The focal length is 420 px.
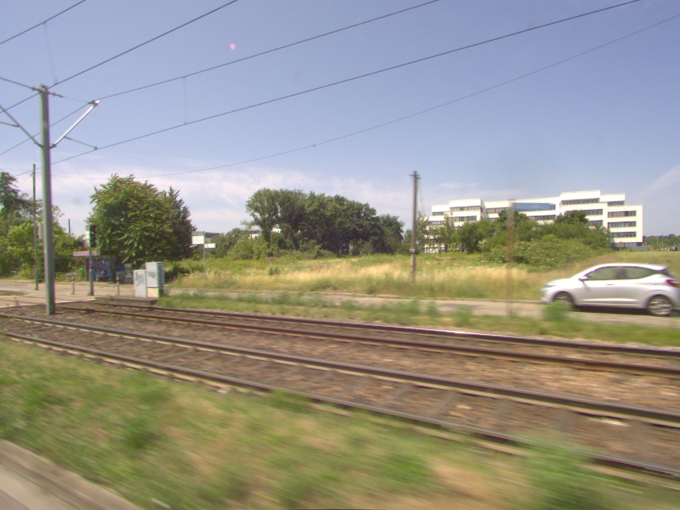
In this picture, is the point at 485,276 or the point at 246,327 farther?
the point at 485,276

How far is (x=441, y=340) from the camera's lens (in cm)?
892

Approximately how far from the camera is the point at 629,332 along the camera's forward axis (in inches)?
334

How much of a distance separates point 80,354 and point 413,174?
654 inches

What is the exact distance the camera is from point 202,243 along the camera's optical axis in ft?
88.8

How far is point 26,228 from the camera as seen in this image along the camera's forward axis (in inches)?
1605

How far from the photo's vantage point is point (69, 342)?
26.8ft

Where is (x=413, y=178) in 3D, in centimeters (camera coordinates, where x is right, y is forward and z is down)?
(366, 2092, -365)

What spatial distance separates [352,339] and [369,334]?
1.30 m

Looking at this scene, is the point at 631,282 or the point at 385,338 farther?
the point at 631,282

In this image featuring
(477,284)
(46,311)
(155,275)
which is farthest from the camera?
(477,284)

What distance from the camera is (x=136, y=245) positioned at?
30.4 meters

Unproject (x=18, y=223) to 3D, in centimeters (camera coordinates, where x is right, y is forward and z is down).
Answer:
(-3657, 4707, -342)

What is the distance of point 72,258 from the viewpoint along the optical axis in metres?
38.0

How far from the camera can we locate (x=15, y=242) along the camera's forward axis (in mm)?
45721

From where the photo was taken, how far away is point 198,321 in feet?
37.5

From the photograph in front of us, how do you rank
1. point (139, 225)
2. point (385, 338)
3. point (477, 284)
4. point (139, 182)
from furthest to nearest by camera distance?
point (139, 182) > point (139, 225) > point (477, 284) > point (385, 338)

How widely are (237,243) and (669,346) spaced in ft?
247

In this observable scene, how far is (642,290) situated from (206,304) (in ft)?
45.4

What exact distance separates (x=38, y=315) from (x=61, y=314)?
1086 mm

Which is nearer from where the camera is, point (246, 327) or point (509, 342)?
point (509, 342)

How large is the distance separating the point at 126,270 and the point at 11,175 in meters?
58.8

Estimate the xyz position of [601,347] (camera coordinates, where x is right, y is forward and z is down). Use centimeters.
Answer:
(478, 767, 162)
